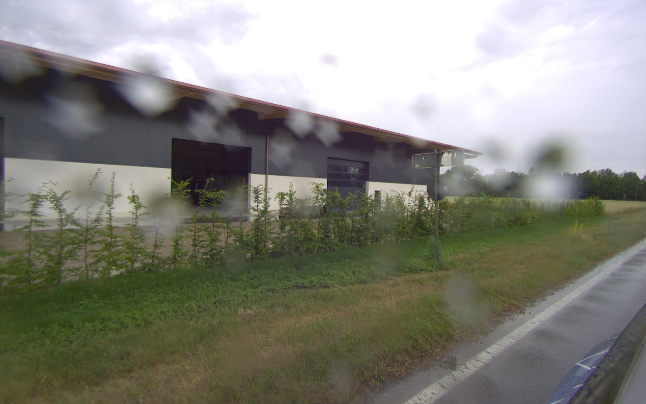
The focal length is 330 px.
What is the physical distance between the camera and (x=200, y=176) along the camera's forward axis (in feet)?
149

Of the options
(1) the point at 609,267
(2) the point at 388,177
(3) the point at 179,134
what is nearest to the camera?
(1) the point at 609,267

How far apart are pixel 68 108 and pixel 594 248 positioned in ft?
79.1

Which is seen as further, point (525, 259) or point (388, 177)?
point (388, 177)

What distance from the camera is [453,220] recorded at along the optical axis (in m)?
14.7

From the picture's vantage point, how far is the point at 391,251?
385 inches

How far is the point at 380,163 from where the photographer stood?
3613cm

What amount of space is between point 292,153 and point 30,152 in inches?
670

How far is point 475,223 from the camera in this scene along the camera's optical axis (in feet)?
50.8

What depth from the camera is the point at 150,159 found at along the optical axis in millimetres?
21222

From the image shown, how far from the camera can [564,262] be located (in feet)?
24.3

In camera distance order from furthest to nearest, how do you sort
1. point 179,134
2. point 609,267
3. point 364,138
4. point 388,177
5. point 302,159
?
point 388,177, point 364,138, point 302,159, point 179,134, point 609,267

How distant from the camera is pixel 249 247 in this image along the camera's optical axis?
7.69 metres

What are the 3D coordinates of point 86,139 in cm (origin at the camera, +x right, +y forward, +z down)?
(-1323, 1905, -321)

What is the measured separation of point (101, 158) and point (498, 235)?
70.9 feet

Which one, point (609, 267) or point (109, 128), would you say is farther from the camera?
point (109, 128)

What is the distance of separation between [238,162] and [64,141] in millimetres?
30711

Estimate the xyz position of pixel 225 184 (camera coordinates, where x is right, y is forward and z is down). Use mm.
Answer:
(-12519, 44711, -1719)

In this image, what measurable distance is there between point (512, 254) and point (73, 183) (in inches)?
842

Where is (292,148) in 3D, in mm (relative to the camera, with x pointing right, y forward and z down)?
(-2215, 28493, -4093)

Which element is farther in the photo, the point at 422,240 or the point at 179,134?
the point at 179,134

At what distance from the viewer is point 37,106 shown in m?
17.6

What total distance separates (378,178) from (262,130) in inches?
580
